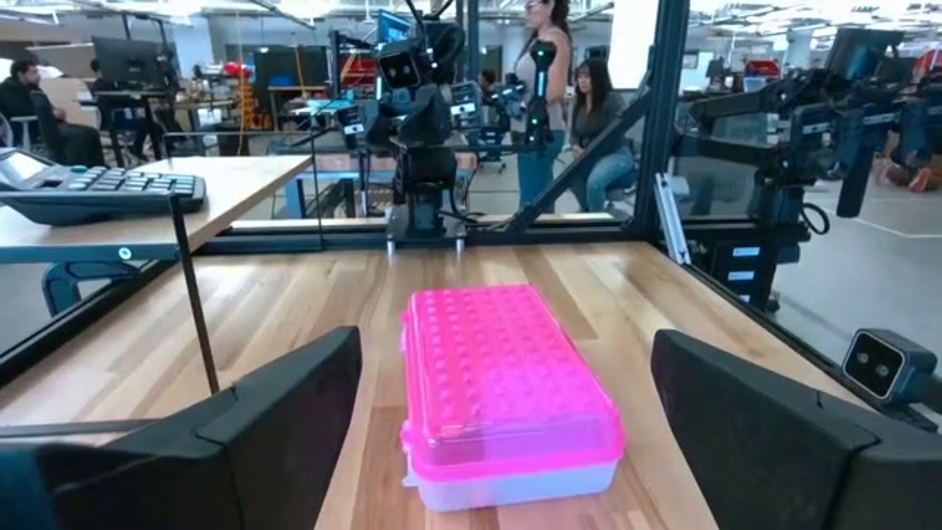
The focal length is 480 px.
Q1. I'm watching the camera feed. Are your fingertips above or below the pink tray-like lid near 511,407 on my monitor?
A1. The fingertips appear above the pink tray-like lid near 511,407 in the 2D image.

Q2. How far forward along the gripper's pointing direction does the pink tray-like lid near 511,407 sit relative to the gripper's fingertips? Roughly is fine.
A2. I'd say 14 centimetres.

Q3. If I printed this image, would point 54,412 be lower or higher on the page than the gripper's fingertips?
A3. In the image, point 54,412 appears lower than the gripper's fingertips.

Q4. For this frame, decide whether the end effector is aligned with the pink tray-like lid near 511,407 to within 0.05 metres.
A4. No

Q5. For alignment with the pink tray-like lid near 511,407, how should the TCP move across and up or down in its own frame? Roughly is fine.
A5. The gripper should go 1 centimetre to the right and 12 centimetres down.

